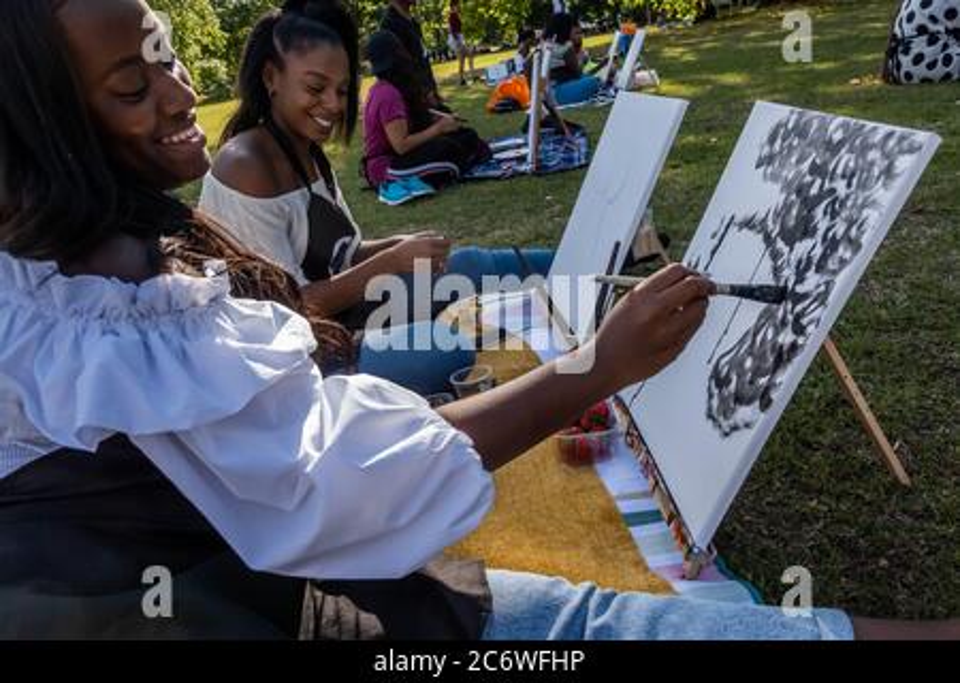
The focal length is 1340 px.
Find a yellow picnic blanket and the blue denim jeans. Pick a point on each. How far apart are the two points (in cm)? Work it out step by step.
Yellow picnic blanket: pixel (555, 515), depth ≈ 209.1 cm
Blue denim jeans: pixel (638, 617), depth ≈ 153.0 cm
Gap in the image plane ≈ 7.7 cm
Depth gap = 209.1 - 153.0 = 56.1 cm
Straight-line distance = sqrt(gap in the image plane^2 + depth gap^2) = sqrt(7.7^2 + 56.1^2) = 56.6 cm
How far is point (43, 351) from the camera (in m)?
1.394
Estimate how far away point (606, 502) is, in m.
2.098
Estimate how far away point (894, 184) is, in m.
1.686
